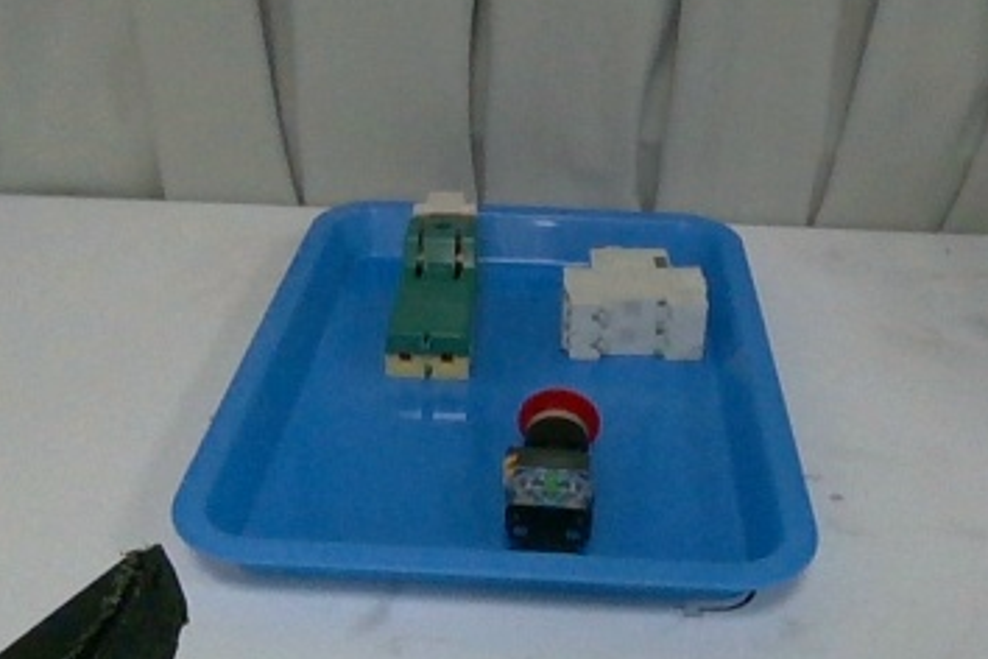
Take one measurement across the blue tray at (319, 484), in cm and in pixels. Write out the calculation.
Actual span ~ 26.1 cm
Edge pixels: (234, 376), (788, 419)
Span in pixels = sqrt((788 - 234)**2 + (419 - 376)**2) = 556 px
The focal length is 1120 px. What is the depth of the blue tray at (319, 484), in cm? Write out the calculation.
Distance = focal length * actual span / span in pixels = 1120 * 26.1 / 556 = 52.6 cm
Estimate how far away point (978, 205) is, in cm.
73.3
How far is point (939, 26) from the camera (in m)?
0.664
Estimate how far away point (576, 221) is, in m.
0.709
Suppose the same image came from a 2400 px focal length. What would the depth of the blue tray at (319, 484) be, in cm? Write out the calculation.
Distance = focal length * actual span / span in pixels = 2400 * 26.1 / 556 = 112.7 cm
